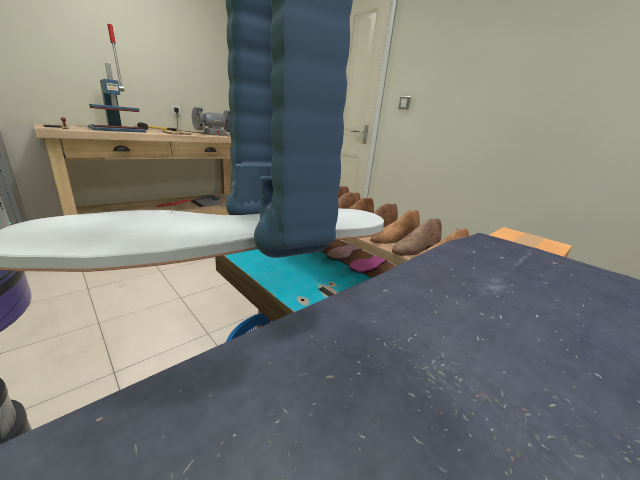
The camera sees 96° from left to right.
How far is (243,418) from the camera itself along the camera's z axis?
0.169m

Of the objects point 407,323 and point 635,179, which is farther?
point 635,179

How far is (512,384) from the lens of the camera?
0.211 metres

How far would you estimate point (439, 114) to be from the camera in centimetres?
190.5

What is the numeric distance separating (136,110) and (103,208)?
2.902ft

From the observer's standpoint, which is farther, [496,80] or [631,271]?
[496,80]

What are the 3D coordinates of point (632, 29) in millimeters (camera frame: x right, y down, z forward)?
(1363, -918, 1246)

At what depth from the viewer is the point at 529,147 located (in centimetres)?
158.8

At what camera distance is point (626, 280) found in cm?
39.9

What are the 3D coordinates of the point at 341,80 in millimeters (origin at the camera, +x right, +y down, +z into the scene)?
(10, -77, 137)

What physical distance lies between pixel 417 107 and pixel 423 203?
2.209 feet

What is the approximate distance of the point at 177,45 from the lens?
2518mm

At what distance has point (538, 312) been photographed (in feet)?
0.999

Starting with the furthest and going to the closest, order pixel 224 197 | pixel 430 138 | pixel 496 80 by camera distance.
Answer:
1. pixel 224 197
2. pixel 430 138
3. pixel 496 80

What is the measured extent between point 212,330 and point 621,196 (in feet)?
6.969

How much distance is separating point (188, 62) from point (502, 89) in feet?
8.429

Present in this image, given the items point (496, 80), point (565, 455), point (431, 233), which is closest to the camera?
point (565, 455)

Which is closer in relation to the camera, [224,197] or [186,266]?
[186,266]

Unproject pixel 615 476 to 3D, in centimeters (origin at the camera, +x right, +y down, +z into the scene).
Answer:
(16.2, 13.0, 15.7)

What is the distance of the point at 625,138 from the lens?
1322 mm

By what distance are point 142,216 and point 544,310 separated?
394 mm

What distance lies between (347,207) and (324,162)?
0.924 metres

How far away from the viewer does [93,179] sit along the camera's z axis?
2430 mm
